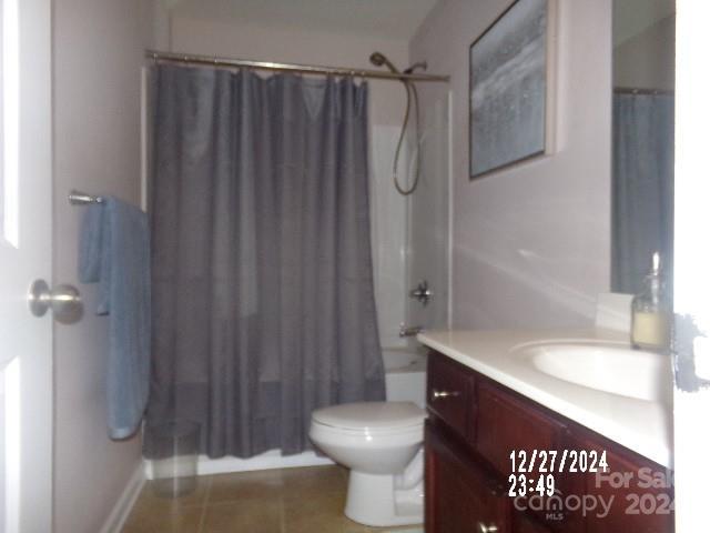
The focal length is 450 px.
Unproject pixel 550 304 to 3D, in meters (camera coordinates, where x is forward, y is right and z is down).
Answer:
(1.44, 0.63, 0.12)

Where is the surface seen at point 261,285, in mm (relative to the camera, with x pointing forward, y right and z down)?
(2080, -438, 91)

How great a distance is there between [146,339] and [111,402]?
0.30 metres

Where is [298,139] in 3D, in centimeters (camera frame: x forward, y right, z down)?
(213, -27, -61)

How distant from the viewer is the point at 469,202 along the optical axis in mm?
2037

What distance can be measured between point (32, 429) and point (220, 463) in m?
1.56

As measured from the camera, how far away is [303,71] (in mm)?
2188

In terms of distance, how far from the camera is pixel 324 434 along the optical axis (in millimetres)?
1654

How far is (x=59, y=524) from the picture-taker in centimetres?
121

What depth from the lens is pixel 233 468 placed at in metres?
2.13

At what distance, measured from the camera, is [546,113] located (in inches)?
55.3

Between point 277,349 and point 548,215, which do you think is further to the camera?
point 277,349

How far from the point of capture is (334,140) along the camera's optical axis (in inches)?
84.7

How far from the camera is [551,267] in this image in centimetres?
143

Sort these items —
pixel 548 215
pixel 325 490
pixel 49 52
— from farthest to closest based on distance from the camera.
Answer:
1. pixel 325 490
2. pixel 548 215
3. pixel 49 52

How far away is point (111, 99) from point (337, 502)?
71.3 inches

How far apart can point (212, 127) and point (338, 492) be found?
68.4 inches

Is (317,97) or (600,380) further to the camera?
(317,97)

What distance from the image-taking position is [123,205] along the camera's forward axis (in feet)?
4.75

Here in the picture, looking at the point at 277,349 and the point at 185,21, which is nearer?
the point at 277,349

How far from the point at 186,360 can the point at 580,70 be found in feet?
6.13

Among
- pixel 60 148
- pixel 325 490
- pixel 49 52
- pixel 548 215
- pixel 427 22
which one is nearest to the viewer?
pixel 49 52

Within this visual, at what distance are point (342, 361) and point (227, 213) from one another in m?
0.87
